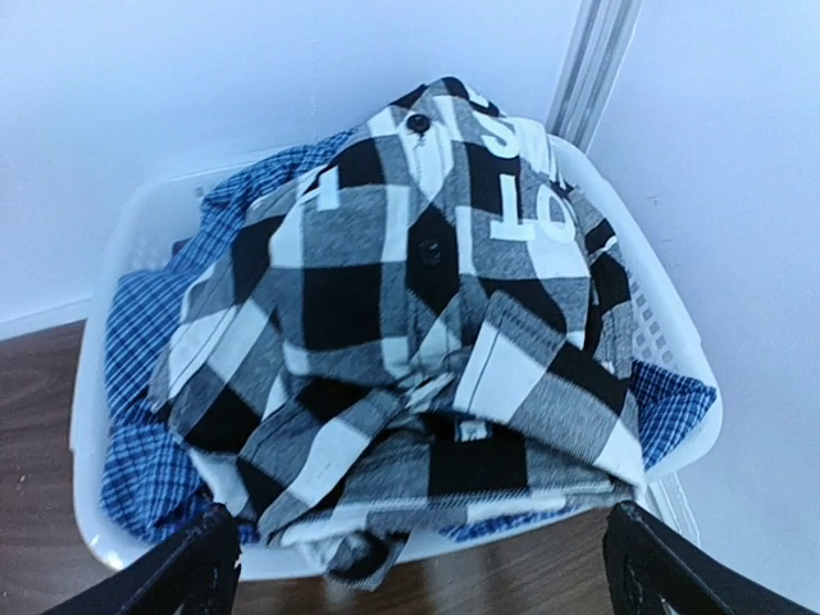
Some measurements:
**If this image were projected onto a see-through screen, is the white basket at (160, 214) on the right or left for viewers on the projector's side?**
left

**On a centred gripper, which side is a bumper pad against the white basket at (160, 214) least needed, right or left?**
right

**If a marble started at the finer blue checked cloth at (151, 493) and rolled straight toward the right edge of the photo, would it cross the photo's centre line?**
yes

